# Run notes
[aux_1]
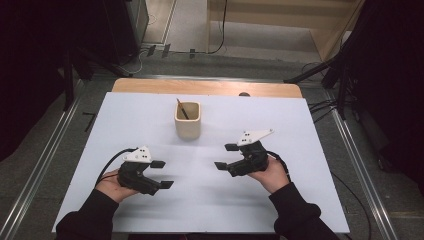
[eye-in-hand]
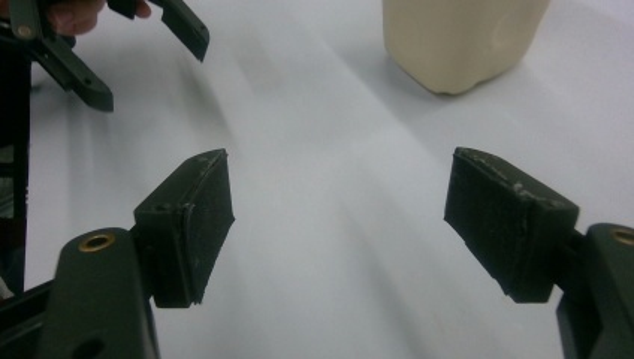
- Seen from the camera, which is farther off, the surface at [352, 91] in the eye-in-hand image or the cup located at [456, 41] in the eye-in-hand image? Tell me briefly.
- The surface at [352, 91] in the eye-in-hand image, I'd say.
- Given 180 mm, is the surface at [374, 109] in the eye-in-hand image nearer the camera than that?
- nope
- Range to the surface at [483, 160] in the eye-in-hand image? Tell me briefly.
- 88 mm.
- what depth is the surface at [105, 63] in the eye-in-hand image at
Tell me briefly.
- 329 mm, roughly.
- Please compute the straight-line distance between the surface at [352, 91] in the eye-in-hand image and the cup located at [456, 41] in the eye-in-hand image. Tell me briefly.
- ~83 mm
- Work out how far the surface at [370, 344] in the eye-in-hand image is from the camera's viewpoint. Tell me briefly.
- 150 mm, roughly.
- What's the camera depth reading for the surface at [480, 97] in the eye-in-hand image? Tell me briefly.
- 221 mm or so.
